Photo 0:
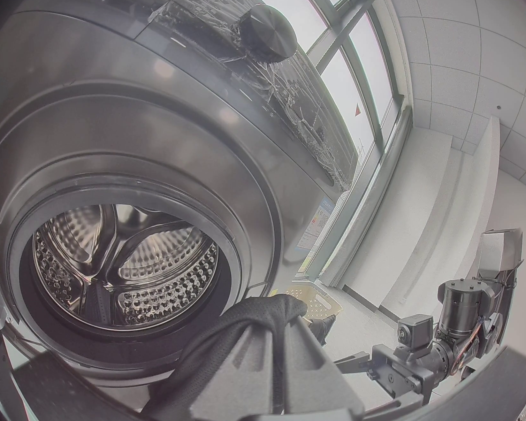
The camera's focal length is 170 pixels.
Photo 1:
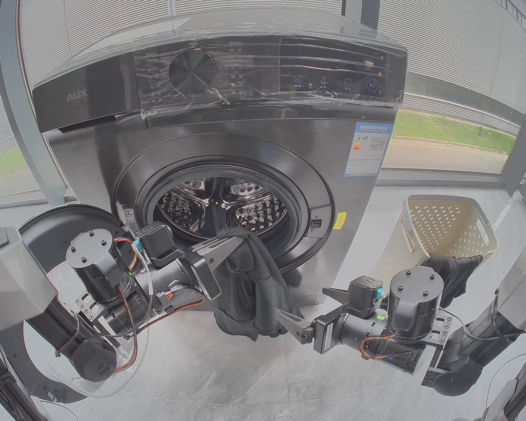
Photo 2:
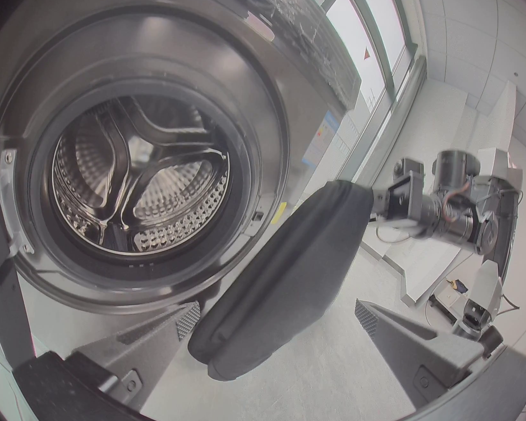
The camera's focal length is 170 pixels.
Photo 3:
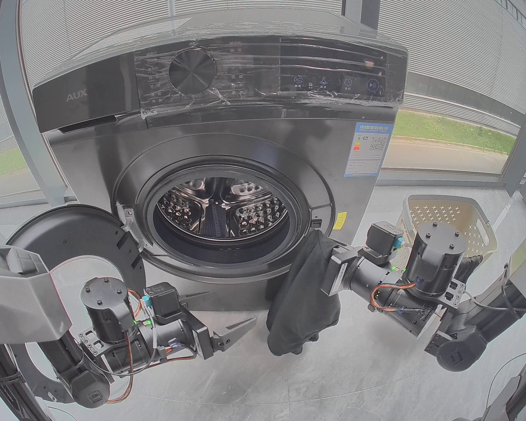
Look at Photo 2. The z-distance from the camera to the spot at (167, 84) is 0.13 meters.
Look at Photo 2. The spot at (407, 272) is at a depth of 1.63 meters.
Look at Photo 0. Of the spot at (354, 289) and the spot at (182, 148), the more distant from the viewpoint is the spot at (354, 289).
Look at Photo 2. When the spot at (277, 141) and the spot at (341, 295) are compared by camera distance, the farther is the spot at (341, 295).
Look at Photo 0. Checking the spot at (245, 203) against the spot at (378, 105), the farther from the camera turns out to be the spot at (378, 105).
